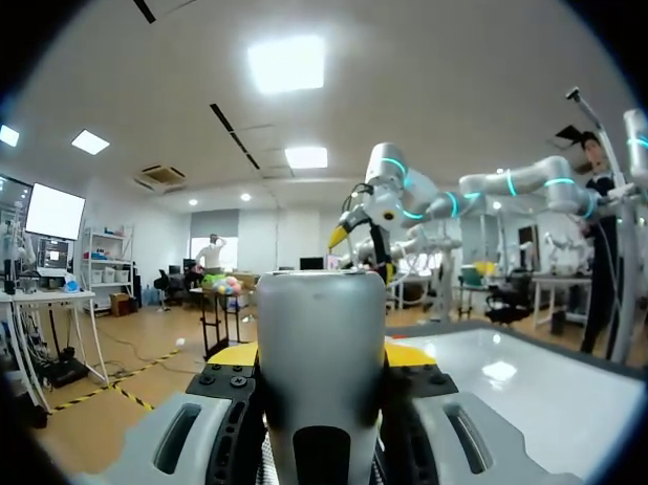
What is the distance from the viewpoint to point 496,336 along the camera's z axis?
45.0 centimetres

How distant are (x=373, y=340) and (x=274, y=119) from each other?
2.692m

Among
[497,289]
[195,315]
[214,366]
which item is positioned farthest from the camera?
[195,315]

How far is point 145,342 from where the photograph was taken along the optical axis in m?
1.836

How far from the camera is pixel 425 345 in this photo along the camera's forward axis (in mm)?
499

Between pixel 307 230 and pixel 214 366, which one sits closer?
pixel 214 366

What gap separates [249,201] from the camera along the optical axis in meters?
4.729

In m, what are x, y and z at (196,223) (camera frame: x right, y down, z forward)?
(-3.151, -0.488, 4.853)

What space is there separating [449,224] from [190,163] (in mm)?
5640

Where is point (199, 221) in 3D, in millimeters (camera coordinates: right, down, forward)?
(-3059, -537, 4860)

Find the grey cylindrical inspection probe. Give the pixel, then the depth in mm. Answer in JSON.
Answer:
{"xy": [321, 357], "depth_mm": 68}

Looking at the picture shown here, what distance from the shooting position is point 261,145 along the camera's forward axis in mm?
2775

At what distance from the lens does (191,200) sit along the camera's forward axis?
169.04 inches

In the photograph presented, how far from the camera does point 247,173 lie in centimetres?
364.9

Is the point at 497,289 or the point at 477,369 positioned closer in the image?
the point at 477,369

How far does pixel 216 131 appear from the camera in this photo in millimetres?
2288

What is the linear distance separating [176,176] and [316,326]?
4.383 metres

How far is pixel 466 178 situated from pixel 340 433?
2.803ft
